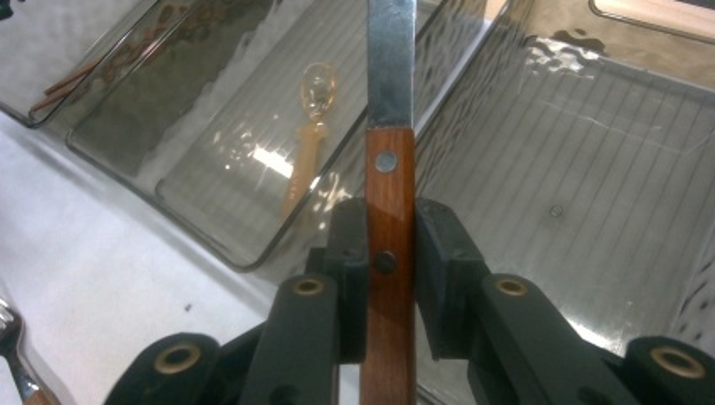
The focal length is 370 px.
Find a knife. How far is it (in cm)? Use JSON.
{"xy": [388, 193], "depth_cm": 8.4}
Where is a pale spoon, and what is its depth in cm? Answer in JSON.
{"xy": [309, 139], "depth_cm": 27.0}
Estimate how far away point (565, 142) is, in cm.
24.1
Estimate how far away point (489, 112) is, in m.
0.26
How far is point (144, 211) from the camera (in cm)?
27.7
